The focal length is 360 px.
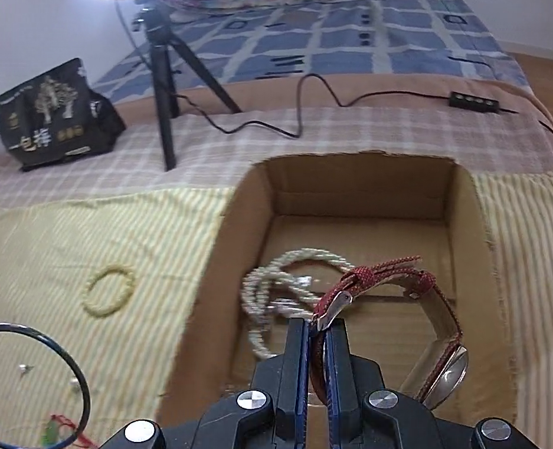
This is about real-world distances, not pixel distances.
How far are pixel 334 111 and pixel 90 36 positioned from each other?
798 mm

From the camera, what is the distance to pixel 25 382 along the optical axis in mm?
260

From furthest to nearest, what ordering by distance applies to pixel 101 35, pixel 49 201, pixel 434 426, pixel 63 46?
1. pixel 101 35
2. pixel 63 46
3. pixel 49 201
4. pixel 434 426

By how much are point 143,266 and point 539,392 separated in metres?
0.343

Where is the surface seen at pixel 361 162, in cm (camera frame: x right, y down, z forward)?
(6.5, -4.8, 27.4)

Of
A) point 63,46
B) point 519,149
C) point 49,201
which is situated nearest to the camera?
point 519,149

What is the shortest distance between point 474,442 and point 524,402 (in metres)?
0.177

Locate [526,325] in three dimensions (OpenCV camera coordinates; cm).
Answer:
(17.7, 7.2, 20.8)

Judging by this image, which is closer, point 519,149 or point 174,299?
point 174,299

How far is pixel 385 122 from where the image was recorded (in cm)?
40.8

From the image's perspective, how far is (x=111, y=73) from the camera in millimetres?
867

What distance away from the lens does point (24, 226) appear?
421 millimetres

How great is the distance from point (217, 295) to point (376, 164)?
15.3 cm

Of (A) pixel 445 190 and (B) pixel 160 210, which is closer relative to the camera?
(A) pixel 445 190

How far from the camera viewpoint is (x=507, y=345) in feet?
0.490

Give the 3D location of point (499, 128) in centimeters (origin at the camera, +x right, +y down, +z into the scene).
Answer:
(26.2, -11.8, 36.4)

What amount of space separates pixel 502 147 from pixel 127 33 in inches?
42.64

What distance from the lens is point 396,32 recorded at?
683mm

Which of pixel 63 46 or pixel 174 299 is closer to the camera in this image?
pixel 174 299

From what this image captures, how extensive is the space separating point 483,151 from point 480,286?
21.4 centimetres

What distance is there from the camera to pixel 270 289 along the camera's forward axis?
27.1 centimetres

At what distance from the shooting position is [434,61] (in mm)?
551

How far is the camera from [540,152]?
0.322 metres
